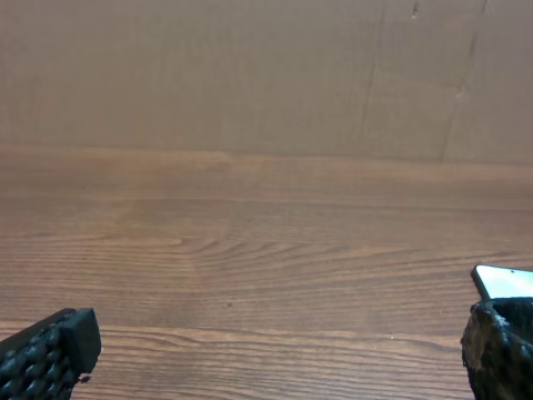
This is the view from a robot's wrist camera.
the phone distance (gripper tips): 35 centimetres
